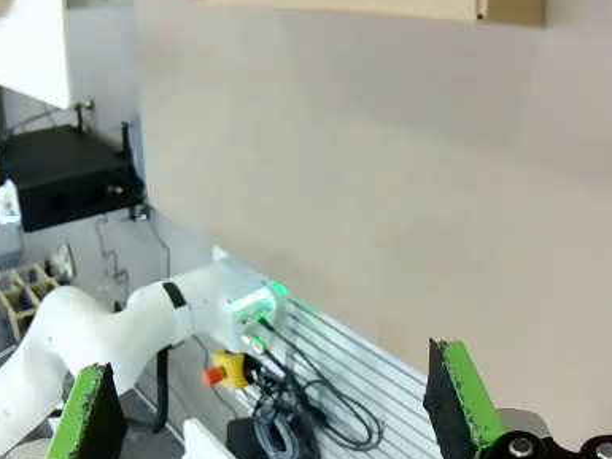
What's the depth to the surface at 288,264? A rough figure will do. 77 centimetres
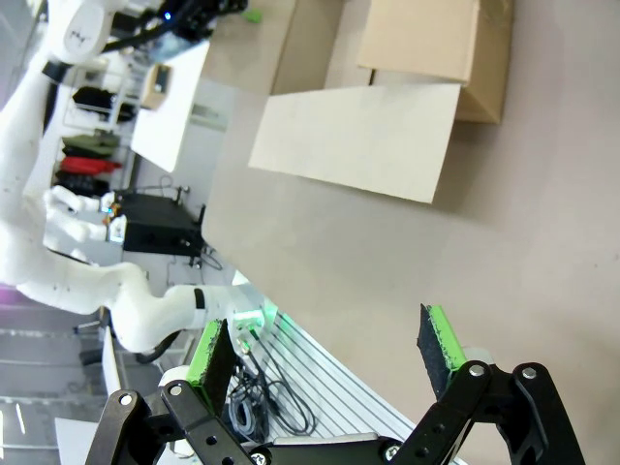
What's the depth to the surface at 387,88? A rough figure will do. 37 centimetres
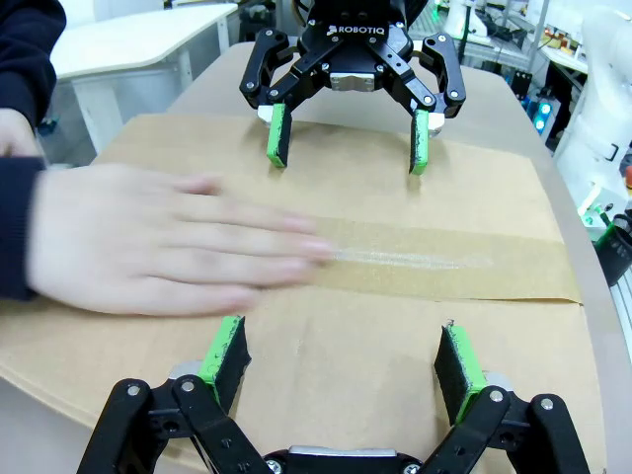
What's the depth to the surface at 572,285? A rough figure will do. 17 centimetres
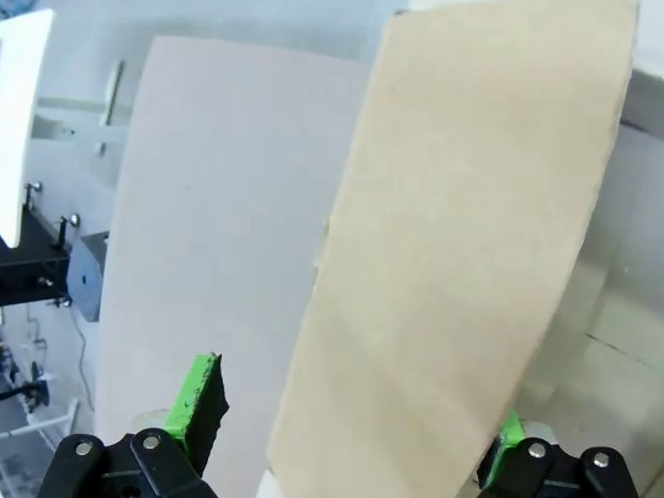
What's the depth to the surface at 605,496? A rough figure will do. 8 centimetres
